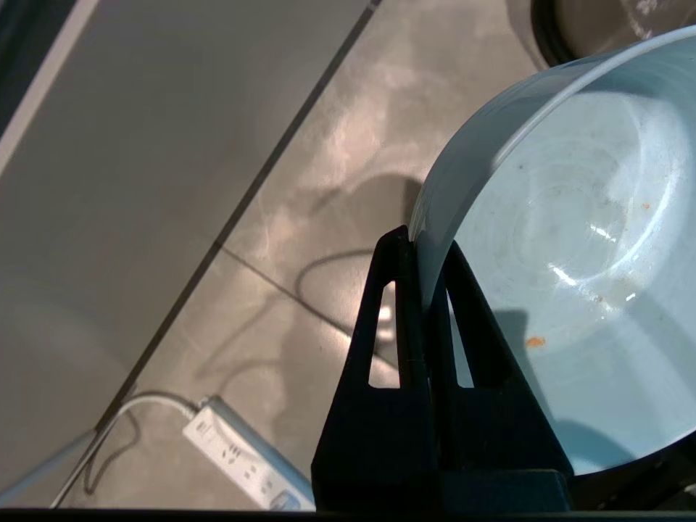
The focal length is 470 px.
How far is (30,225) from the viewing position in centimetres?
25.4

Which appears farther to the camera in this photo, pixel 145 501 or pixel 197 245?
pixel 145 501

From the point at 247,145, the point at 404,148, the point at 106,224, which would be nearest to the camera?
the point at 106,224

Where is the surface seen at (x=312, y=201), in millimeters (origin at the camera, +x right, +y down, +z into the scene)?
(-45, -76, 608)

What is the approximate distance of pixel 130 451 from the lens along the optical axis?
0.671m

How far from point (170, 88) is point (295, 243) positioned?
1.125 feet

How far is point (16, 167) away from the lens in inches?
8.81

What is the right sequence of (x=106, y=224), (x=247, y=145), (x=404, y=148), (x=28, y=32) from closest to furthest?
1. (x=28, y=32)
2. (x=106, y=224)
3. (x=247, y=145)
4. (x=404, y=148)

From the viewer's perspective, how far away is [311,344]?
2.058 feet

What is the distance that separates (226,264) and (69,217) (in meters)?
0.352

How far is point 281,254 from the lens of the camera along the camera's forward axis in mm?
620

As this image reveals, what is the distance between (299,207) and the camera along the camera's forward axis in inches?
24.06

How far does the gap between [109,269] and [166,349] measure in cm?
31.8

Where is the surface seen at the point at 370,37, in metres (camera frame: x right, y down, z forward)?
(0.027, -0.273, 0.577)

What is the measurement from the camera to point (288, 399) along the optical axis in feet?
2.090

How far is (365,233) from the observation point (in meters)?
0.605

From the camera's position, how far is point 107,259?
0.349 m

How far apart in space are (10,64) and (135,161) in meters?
0.113

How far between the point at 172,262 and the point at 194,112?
0.595 feet

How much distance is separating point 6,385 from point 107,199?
0.155 metres

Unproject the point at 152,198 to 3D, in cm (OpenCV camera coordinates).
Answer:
(-14.1, -4.5, 34.9)

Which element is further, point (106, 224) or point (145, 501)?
point (145, 501)

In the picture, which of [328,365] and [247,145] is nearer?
[247,145]
